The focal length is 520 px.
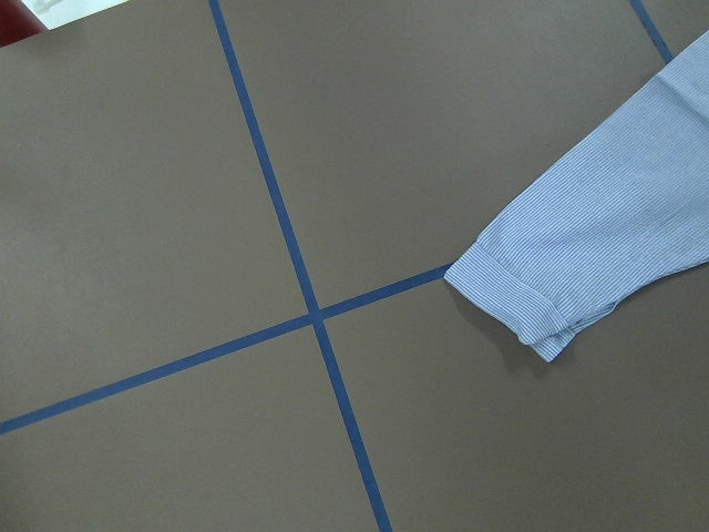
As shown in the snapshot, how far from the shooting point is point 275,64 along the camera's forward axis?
1.725ft

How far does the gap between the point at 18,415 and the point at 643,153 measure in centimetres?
61.7

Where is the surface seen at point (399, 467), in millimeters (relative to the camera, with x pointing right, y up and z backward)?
(37, -164, -427)

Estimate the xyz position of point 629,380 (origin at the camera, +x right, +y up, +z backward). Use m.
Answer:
(0.229, -0.093, -0.428)

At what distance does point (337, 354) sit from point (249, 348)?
3.09 inches

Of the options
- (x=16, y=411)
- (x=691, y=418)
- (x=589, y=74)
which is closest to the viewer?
(x=691, y=418)

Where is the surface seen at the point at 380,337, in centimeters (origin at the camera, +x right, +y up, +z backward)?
(2.2, -6.0, -45.3)

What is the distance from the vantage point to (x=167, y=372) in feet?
1.51

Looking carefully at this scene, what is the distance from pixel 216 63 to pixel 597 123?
1.252ft

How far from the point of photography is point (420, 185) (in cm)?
48.3

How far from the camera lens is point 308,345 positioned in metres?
0.46

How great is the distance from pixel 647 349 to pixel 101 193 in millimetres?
520

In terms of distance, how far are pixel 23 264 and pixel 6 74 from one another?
217 mm

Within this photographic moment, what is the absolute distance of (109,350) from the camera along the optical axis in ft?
1.54

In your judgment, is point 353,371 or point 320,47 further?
point 320,47

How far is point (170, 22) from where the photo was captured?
547mm

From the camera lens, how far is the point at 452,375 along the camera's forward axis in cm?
44.1

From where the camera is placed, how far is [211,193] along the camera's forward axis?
497 millimetres

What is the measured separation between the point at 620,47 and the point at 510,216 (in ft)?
0.69

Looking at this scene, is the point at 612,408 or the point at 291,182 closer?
the point at 612,408

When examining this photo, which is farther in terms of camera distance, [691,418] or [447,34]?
[447,34]

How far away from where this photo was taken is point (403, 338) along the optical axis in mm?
451

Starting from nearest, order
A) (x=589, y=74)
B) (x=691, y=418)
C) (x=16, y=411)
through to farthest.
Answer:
(x=691, y=418), (x=16, y=411), (x=589, y=74)
